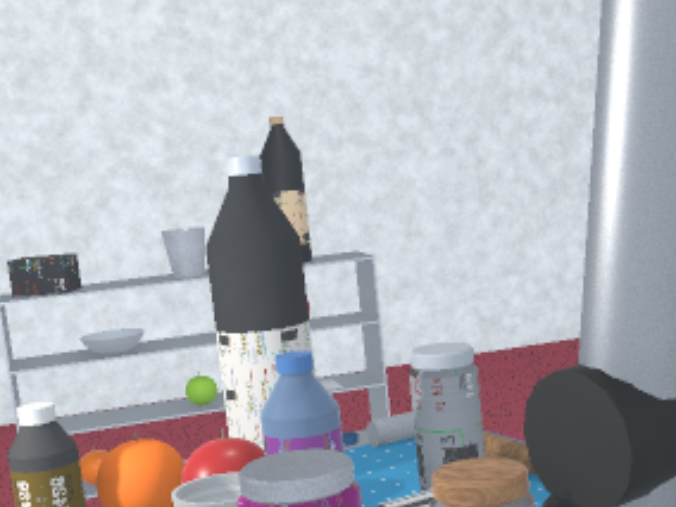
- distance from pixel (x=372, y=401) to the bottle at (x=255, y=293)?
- 159 centimeters
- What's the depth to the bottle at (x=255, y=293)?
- 102 centimeters
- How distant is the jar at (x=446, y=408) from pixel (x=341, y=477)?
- 28 centimeters
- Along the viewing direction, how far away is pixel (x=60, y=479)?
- 94 centimeters
